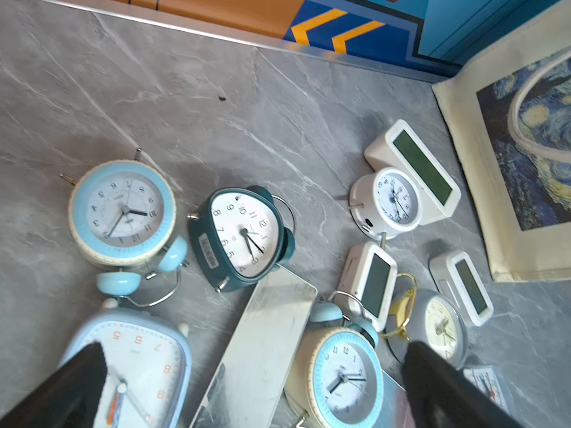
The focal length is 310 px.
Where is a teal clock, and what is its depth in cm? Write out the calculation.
Position in the image: (240, 239)
Opposite edges: (215, 191), (261, 278)
Size in the image = sqrt((261 - 215)^2 + (278 - 191)^2) = 98 px
Actual size ≈ 8.7 cm
Depth = focal length * actual size / size in the image = 310 * 8.7 / 98 = 27.5 cm
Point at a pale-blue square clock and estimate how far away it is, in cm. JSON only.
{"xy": [156, 371], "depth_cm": 23.2}
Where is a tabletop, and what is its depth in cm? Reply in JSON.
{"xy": [18, 107], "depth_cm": 29.0}
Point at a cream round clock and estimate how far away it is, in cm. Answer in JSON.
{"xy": [344, 384], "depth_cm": 28.1}
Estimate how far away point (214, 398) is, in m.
0.269
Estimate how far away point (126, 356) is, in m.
0.229
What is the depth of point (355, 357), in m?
0.290
